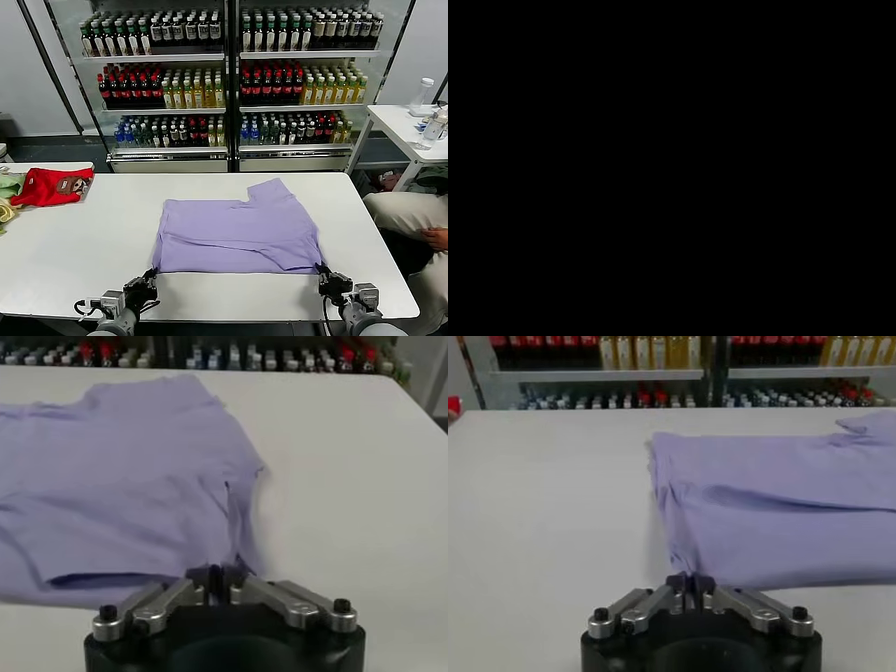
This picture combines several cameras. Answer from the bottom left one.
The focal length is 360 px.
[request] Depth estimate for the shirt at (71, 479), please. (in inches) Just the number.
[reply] 13.1
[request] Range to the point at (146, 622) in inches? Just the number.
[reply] 6.2
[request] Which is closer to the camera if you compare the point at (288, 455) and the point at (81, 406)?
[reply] point at (288, 455)
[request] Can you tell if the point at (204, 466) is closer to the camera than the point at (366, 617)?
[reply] nope
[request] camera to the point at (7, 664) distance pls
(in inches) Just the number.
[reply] 7.6
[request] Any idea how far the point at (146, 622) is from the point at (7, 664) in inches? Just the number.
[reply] 4.0
